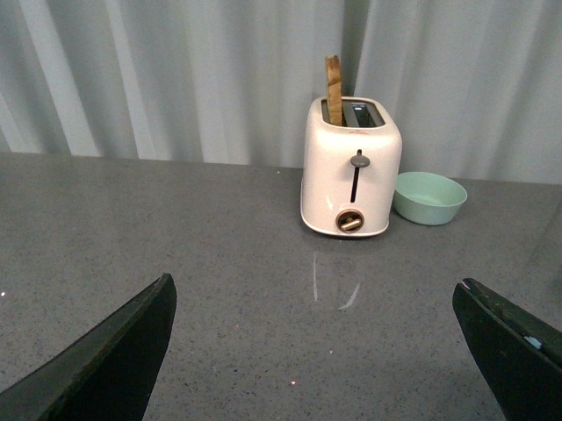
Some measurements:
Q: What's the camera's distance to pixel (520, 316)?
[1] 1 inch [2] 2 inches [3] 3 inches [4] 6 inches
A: [3] 3 inches
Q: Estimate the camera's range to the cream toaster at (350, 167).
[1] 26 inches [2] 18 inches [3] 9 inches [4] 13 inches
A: [2] 18 inches
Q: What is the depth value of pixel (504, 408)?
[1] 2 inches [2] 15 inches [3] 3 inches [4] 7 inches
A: [3] 3 inches
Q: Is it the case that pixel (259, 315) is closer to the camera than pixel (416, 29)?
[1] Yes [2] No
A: [1] Yes
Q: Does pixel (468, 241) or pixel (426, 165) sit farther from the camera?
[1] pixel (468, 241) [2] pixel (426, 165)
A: [2] pixel (426, 165)
